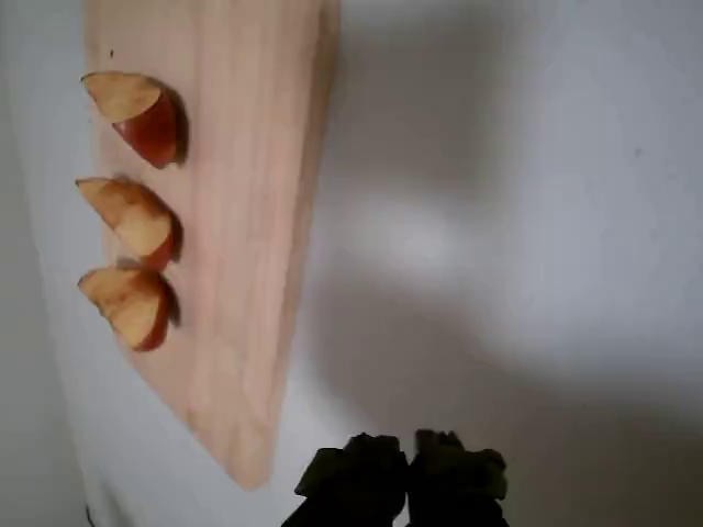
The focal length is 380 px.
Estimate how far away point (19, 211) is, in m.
0.28
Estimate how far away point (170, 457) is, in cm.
23.8
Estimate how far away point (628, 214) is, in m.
0.07
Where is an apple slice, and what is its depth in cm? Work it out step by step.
Position in the image: (130, 296)
Endpoints: (109, 320), (160, 278)
Size in the image = √((160 − 109)² + (320 − 278)²) = 66 px
Physical size ≈ 2.5 cm
Distance from the camera = focal length × physical size / size in the image = 380 × 2.5 / 66 = 14.4 cm
